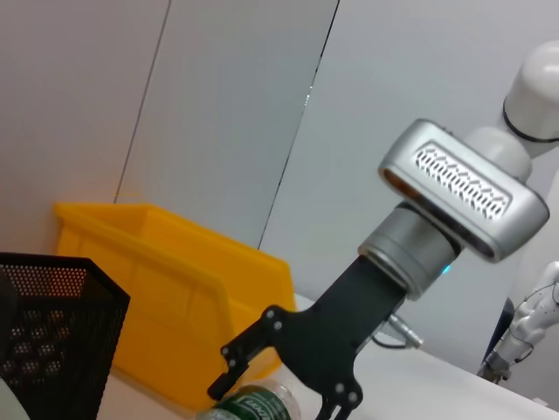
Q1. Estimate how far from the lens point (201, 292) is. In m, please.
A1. 0.441m.

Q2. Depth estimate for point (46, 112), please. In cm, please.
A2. 44.3cm.

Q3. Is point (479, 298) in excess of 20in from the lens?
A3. Yes.

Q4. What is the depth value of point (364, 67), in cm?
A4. 86.4cm.

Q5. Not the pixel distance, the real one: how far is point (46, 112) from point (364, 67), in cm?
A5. 55.8cm.

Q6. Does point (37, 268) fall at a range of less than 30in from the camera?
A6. Yes.

